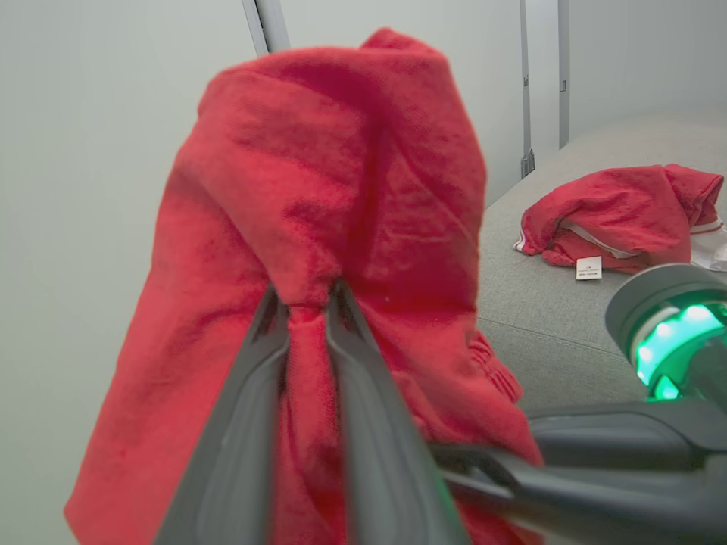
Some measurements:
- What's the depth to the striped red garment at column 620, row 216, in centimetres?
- 43.9 centimetres
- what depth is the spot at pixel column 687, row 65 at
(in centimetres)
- 109.5 centimetres
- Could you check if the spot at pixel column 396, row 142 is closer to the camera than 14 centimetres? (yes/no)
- yes
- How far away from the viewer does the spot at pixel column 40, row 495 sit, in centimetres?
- 45.1 centimetres
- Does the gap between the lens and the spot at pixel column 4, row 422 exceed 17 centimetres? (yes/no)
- yes
